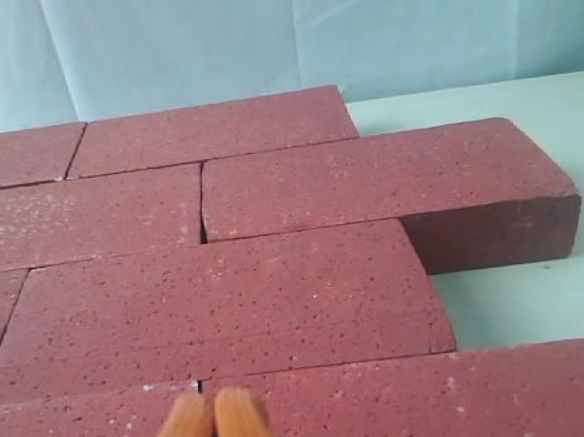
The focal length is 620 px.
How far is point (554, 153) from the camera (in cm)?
52.0
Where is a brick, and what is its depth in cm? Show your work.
Pixel: (479, 199)
Edge pixels: (207, 230), (571, 182)
Span in the image = sqrt((571 - 207)**2 + (230 - 182)**2) = 367 px
Physical span ~ 23.2 cm
Distance = focal length * physical span / span in the image = 620 * 23.2 / 367 = 39.2 cm
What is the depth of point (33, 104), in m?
0.687
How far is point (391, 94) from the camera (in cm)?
66.9
